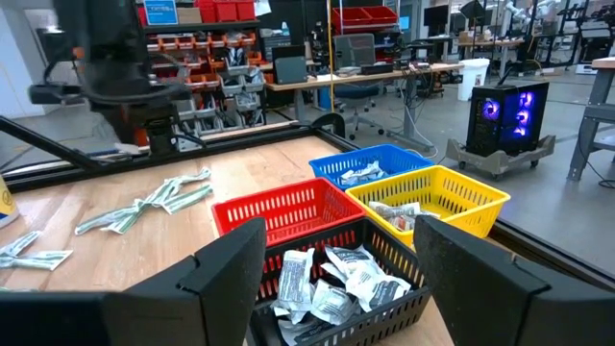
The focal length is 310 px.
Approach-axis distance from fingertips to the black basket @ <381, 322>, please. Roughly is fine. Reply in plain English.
The fingertips would draw even with the black basket after a forward move of 90 millimeters.
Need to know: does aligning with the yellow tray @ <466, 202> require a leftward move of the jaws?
no
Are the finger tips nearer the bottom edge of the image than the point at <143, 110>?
Yes.
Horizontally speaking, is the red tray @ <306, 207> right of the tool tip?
no
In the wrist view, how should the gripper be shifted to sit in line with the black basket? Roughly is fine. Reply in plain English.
Aiming the tool tip at the black basket without moving forward requires 46 millimeters to the right and 135 millimeters down.
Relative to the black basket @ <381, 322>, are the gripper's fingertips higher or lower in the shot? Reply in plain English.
The gripper's fingertips are higher in the shot.
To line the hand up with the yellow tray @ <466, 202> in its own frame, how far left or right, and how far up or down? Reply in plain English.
The in-plane displacement from the gripper axis to the yellow tray @ <466, 202> amounts to 186 millimeters to the right and 112 millimeters down.
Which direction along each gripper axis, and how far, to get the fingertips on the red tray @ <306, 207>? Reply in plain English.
The fingertips will meet the red tray @ <306, 207> after a gripper-frame move of 14 millimeters to the left, 132 millimeters down and 285 millimeters forward.
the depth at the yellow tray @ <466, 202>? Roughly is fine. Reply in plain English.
The yellow tray @ <466, 202> lies at roughly 388 millimeters from the camera.
